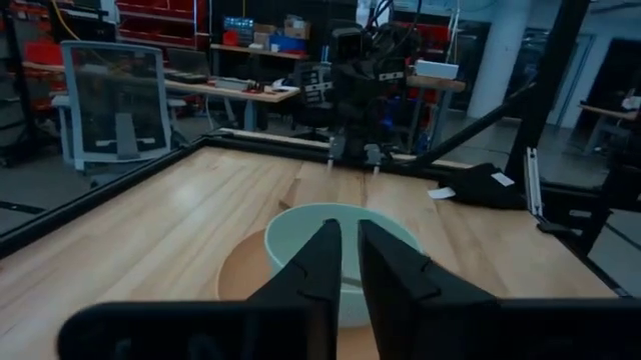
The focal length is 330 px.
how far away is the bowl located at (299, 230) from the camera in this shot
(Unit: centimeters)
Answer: 35.8
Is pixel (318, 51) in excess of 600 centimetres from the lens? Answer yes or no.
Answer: No.
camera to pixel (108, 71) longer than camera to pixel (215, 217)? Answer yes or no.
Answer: Yes.
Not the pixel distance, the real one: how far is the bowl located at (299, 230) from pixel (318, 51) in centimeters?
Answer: 370.3
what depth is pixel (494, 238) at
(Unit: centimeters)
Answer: 53.0
